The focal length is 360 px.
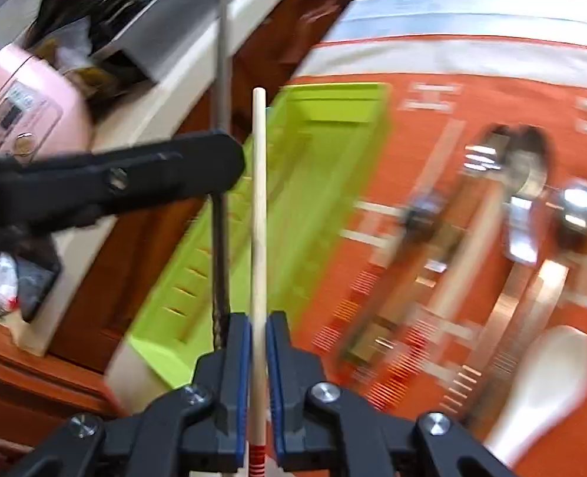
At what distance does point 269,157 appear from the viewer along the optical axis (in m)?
0.352

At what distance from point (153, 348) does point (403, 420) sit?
267 millimetres

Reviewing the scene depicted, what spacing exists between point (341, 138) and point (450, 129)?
0.109 metres

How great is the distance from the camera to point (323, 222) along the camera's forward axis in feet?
0.838

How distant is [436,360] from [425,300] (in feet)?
0.138

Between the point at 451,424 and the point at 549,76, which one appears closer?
the point at 451,424

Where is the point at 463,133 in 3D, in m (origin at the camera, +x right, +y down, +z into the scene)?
(0.149, -0.089, 0.278)

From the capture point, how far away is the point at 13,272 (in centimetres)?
32.4

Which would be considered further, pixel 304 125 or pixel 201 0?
pixel 201 0

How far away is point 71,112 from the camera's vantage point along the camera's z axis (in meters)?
0.386

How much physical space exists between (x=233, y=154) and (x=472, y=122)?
0.262 meters

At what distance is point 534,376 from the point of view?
16.2 cm

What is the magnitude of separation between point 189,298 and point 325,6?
62.8 cm

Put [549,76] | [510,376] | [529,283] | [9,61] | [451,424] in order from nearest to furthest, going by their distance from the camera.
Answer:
[451,424], [510,376], [529,283], [549,76], [9,61]

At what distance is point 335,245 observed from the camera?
284 mm

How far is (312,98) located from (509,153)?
0.202 metres

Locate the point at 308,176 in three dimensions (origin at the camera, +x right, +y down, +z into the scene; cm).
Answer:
(1.5, -5.8, 33.8)

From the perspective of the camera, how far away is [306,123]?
0.378 metres

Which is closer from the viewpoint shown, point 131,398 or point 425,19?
point 131,398

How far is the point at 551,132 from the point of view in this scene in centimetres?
23.3

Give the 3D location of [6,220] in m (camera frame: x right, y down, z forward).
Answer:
(-0.047, -0.003, 0.046)

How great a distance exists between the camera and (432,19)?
0.380 metres

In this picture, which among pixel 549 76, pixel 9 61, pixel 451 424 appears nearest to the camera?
pixel 451 424
